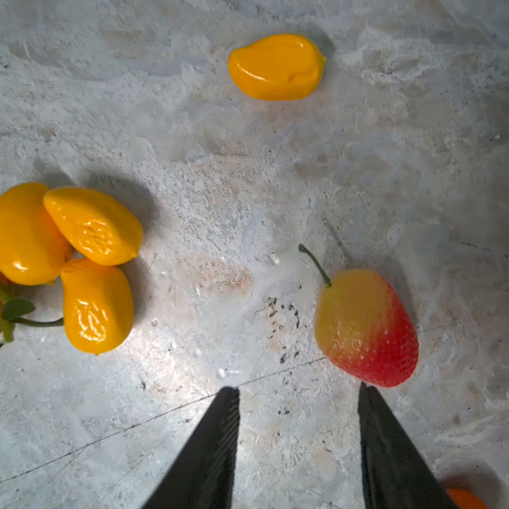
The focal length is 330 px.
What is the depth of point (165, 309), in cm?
15.5
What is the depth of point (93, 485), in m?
0.158
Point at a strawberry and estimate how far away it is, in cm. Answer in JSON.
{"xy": [365, 334], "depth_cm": 13.2}
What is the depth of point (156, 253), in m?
0.153
